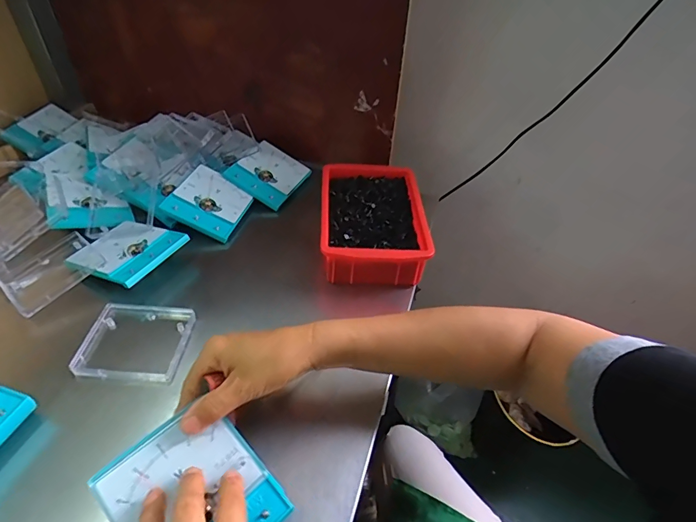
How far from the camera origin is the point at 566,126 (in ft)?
1.939

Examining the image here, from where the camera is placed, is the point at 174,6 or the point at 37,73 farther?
the point at 37,73

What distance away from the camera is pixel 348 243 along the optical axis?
0.530 meters

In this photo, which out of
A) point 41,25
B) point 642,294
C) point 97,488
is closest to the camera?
point 97,488

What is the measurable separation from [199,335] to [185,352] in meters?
0.024

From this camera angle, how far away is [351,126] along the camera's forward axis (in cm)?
64.1

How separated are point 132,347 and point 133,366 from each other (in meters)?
0.025

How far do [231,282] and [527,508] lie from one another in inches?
40.87

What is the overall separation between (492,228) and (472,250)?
0.082 metres

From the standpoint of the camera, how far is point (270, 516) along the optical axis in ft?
0.999

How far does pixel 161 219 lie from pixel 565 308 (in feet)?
3.103

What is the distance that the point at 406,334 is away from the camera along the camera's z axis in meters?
0.337

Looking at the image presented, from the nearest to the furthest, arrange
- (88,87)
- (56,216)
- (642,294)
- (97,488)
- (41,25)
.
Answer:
(97,488), (56,216), (41,25), (88,87), (642,294)

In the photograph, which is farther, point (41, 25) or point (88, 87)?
point (88, 87)

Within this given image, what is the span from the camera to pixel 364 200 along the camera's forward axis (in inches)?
22.98

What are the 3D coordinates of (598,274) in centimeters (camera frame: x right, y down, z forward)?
(55.5, 2.9, 90.8)

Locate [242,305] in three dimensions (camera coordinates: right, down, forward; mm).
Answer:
(-126, 53, 491)

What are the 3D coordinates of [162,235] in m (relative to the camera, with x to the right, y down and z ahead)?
(-0.234, -0.032, 0.517)

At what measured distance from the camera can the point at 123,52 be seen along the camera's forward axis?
66.9cm

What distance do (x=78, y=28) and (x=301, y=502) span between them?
760mm

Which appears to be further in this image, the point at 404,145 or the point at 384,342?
the point at 404,145

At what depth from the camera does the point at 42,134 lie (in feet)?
2.100

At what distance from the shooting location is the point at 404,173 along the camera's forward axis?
1.982 ft
